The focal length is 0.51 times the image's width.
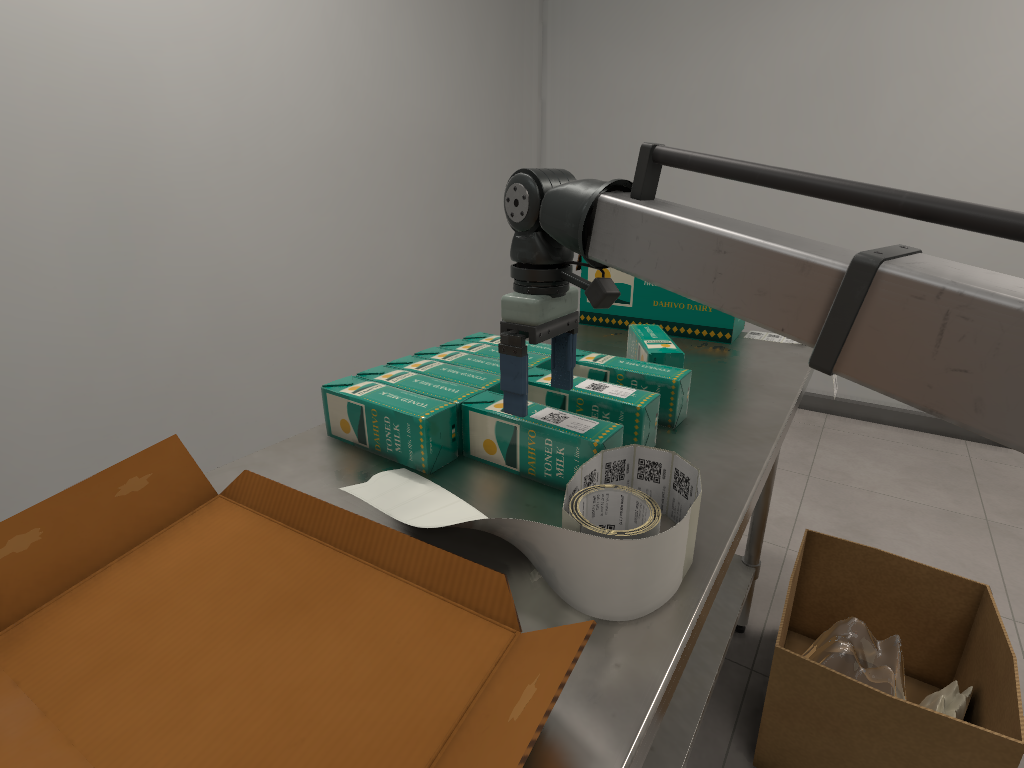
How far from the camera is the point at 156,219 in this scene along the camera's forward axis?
170.1cm

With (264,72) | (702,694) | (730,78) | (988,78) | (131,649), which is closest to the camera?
(131,649)

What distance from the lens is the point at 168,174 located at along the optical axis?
5.596 ft

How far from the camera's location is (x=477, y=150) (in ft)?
9.590

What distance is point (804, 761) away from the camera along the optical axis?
1086 millimetres

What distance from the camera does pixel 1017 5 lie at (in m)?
2.135

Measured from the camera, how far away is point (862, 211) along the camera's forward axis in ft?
8.542

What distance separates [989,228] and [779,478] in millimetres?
2233

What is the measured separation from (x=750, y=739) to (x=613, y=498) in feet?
3.591

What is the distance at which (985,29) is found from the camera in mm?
2202

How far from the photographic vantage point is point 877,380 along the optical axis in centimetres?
33.3

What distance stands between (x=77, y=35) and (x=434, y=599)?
6.179ft

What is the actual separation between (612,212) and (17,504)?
6.277ft

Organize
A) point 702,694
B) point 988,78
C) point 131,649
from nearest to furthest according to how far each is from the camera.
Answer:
point 131,649 → point 702,694 → point 988,78

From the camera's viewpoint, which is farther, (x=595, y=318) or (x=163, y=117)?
(x=163, y=117)

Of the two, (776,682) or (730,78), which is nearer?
(776,682)

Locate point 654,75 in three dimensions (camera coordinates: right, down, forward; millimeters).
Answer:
(777, -1683, 2939)

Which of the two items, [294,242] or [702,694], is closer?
[702,694]

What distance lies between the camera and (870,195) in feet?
1.118

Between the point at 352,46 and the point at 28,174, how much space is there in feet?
4.143

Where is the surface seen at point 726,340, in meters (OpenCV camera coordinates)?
(0.490, -0.099, 1.230)

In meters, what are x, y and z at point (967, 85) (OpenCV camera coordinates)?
(1.926, -1.262, 2.278)

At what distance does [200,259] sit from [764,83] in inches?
105.58
